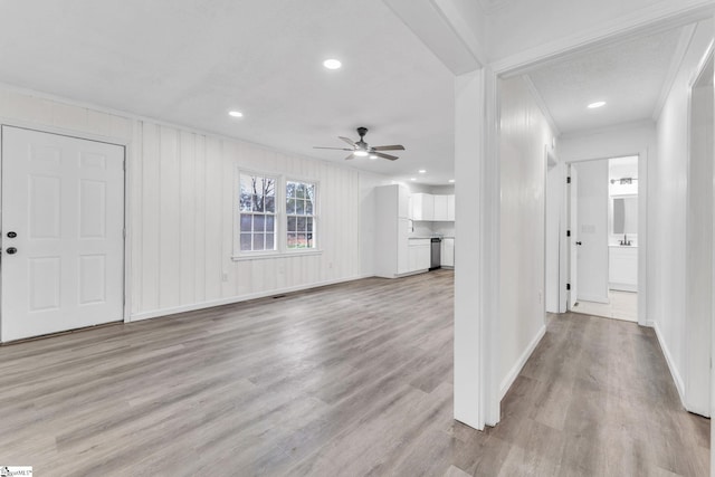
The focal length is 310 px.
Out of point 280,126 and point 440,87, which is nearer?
point 440,87

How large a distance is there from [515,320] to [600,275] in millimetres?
3577

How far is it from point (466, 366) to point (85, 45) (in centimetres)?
358

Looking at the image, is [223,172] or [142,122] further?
[223,172]

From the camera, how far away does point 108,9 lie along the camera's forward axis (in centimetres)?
201

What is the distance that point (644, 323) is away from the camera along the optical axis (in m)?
3.68

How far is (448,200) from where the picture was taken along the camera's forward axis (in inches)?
367

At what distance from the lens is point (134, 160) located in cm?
387

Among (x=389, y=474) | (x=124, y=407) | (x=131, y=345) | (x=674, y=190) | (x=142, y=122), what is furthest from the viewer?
(x=142, y=122)

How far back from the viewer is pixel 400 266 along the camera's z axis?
24.3ft

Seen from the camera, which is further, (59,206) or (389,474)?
(59,206)

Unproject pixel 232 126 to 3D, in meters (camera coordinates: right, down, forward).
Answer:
(-1.72, -1.55, 4.27)

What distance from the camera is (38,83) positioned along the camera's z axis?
3012 mm

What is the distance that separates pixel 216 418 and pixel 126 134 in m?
3.64

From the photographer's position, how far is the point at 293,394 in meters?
2.12

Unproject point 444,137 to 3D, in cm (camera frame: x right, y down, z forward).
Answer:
(135, -156, 480)

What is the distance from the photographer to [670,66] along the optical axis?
2.44 m

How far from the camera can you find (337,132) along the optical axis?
4.45 meters

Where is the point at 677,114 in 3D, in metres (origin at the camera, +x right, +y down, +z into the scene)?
(2.52, -0.97, 2.43)

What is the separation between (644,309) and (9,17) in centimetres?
642

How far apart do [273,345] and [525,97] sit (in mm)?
3209

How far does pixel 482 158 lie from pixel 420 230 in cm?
819

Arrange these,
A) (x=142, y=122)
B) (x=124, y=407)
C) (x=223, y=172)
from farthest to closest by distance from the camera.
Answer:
(x=223, y=172)
(x=142, y=122)
(x=124, y=407)
